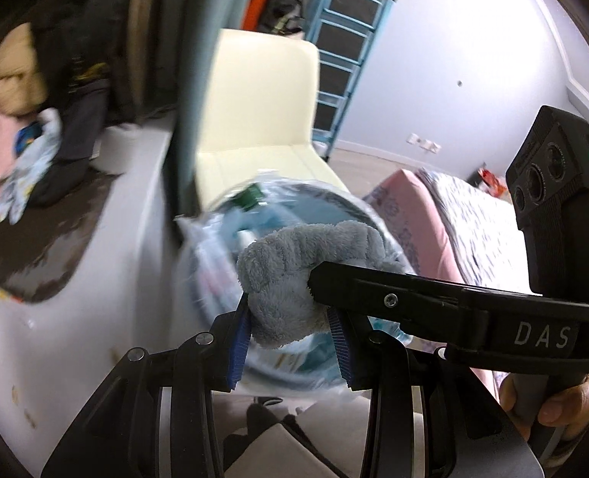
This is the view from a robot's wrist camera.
Q: distance camera the white counter seen at (114, 293)
Measure in m.
A: The depth is 0.247 m.
Q: Give me the range from the camera to point (296, 156). Measure in m.
A: The camera is 0.767 m from point (296, 156).
Q: which is nearer, point (390, 289) or point (386, 223)
A: Point (390, 289) is nearer.
Q: Judge whether point (345, 98) lies more than 0.9 m away from the camera. (yes/no)
A: yes
Q: Which is farther from the spot the photo was taken from, point (125, 328) or point (141, 276)?
A: Point (141, 276) sits farther back.
Q: What's the spatial distance between point (141, 276) and the white counter seen at (114, 293)? Measure in m.
A: That's roughly 0.056 m.
Q: Need depth of point (467, 132) from the camera. Measure in m.
A: It's roughly 1.742 m from the lens.
